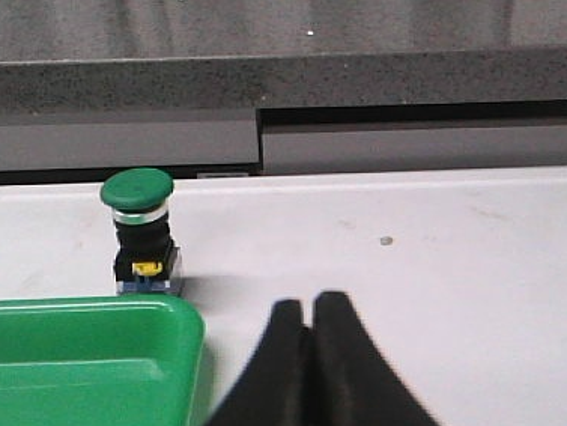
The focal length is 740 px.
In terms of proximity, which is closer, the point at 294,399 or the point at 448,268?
the point at 294,399

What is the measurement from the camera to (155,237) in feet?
1.321

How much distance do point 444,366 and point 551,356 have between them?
0.055 m

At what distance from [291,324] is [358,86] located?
0.426 m

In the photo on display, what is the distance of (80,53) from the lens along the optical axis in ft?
1.724

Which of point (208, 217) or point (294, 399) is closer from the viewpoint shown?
point (294, 399)

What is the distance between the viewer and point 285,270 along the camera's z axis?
458 millimetres

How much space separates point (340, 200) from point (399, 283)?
0.103 meters

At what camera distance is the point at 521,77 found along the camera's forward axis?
505 millimetres

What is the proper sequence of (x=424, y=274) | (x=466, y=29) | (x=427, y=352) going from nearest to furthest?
(x=427, y=352), (x=424, y=274), (x=466, y=29)

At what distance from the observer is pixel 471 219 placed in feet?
1.634

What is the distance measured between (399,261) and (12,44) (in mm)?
326

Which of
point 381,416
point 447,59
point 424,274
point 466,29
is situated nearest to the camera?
point 381,416

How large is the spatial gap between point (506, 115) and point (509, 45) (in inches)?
2.45

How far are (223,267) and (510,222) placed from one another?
193 millimetres

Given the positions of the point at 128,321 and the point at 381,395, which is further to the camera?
the point at 128,321

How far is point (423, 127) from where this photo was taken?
547 mm

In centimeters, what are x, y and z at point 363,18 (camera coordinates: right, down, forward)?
(6.3, -15.3, 57.5)

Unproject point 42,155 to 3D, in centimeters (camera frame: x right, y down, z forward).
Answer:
(-18.2, -4.4, 56.5)

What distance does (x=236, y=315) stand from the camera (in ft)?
1.390

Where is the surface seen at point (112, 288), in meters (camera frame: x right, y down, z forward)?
(-0.102, 0.044, 0.452)

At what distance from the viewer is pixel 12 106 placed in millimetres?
528

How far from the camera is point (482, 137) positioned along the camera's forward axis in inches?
21.60
